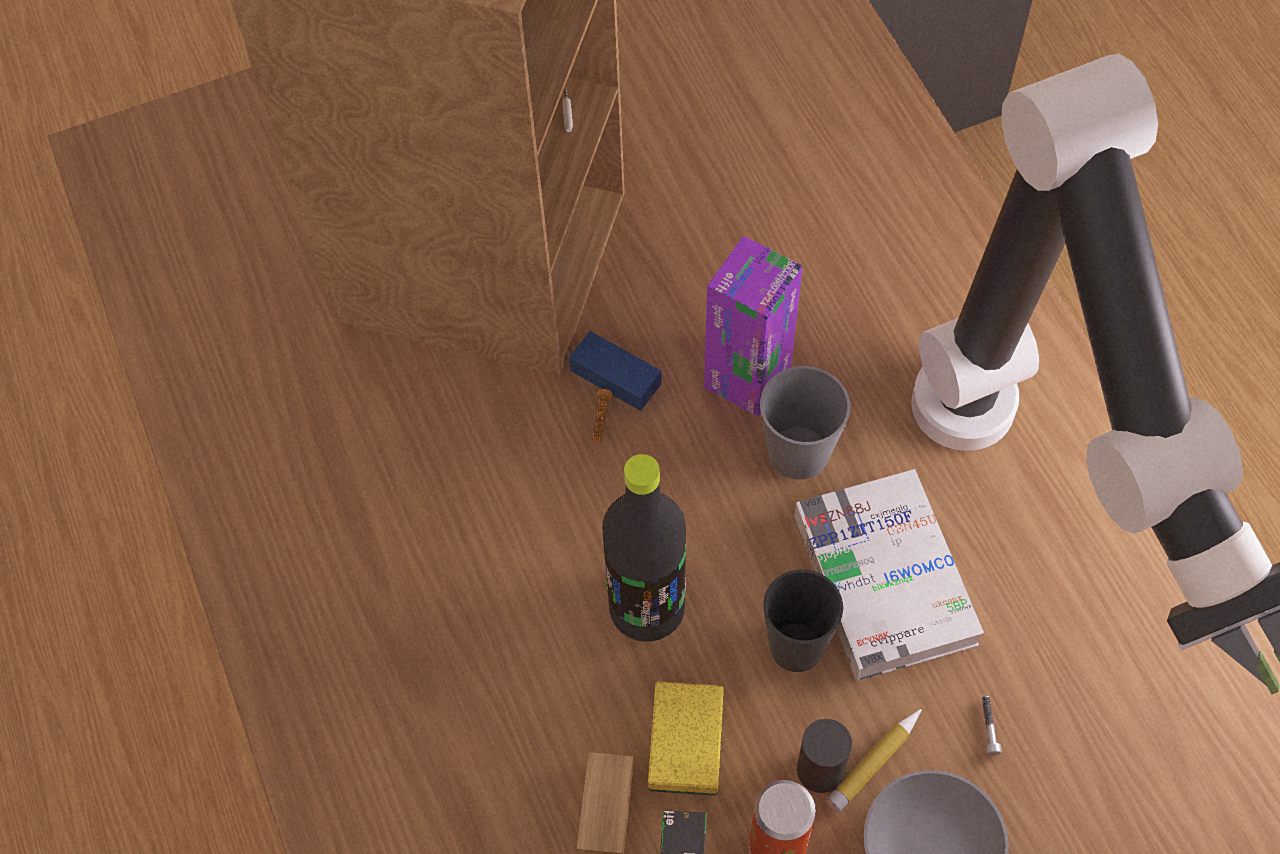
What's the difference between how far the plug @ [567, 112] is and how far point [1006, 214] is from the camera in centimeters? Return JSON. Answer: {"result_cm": 30}
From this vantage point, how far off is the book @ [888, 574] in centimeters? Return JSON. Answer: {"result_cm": 172}
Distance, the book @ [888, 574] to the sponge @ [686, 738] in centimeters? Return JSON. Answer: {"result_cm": 26}
